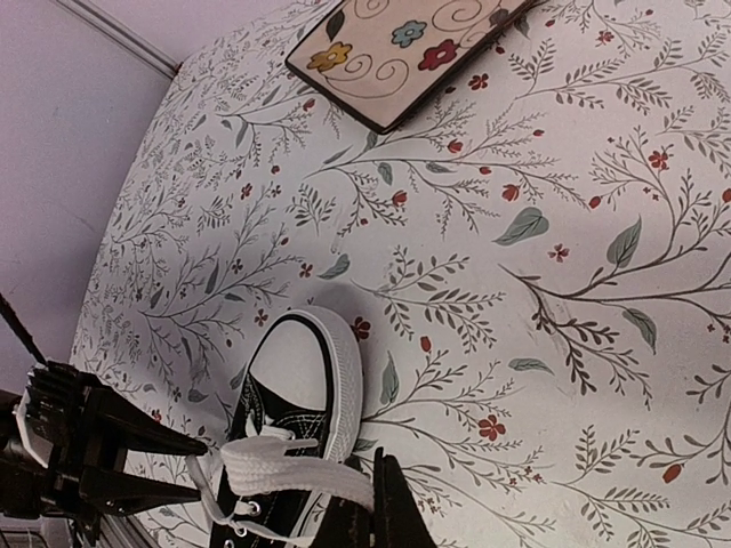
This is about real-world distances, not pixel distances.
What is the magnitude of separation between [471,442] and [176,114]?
62.2 cm

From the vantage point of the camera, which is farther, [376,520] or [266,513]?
[266,513]

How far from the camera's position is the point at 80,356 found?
500mm

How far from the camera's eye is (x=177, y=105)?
1.851 ft

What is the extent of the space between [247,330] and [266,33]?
1.407 feet

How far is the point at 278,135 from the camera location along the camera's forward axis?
0.366 meters

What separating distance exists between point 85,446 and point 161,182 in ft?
1.318

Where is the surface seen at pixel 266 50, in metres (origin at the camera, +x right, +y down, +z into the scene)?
(-0.135, -0.296, 0.453)

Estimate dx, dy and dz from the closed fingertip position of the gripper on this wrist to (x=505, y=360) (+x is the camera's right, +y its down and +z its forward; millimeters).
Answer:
(73, -5, 104)

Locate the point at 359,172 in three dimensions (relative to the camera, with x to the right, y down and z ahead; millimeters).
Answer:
(-6, -76, 292)

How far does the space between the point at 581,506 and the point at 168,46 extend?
0.890 meters

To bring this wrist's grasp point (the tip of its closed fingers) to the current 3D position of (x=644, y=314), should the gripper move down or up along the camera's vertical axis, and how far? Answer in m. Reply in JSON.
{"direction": "up", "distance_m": 0.030}

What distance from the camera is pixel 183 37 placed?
23.00 inches

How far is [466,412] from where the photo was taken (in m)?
0.199

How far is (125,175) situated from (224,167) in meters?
0.410

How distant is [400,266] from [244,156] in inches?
9.26

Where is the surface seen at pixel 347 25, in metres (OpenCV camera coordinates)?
(-0.020, -0.259, 0.355)

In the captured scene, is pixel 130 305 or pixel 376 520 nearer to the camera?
pixel 376 520

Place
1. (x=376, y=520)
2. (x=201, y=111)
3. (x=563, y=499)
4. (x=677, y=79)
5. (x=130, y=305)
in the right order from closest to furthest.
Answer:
1. (x=376, y=520)
2. (x=563, y=499)
3. (x=677, y=79)
4. (x=130, y=305)
5. (x=201, y=111)

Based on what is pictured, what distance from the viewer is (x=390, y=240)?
0.852 ft

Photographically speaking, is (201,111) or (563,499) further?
(201,111)

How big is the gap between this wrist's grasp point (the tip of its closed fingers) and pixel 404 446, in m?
0.129

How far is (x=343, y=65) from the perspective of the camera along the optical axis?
33.2 cm

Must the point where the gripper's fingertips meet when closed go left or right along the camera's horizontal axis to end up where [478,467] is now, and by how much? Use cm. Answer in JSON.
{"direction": "right", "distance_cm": 5.8}

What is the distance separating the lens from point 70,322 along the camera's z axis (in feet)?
1.929

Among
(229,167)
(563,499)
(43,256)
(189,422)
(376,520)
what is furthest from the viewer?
(43,256)

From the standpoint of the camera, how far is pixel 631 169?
186 millimetres
